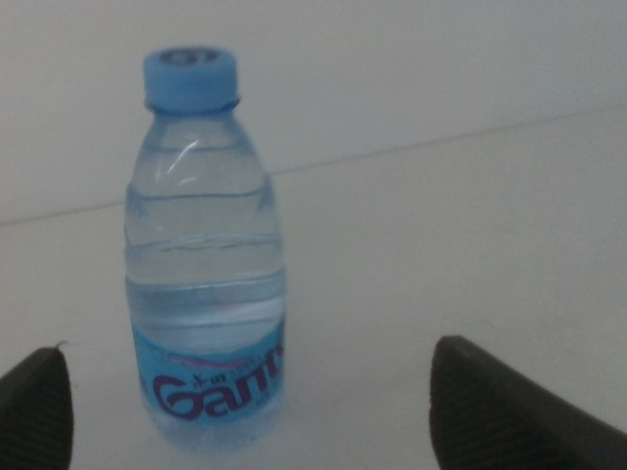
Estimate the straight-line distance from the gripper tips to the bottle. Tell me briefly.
Measured from the fingertips, the bottle is 10.4 centimeters away.

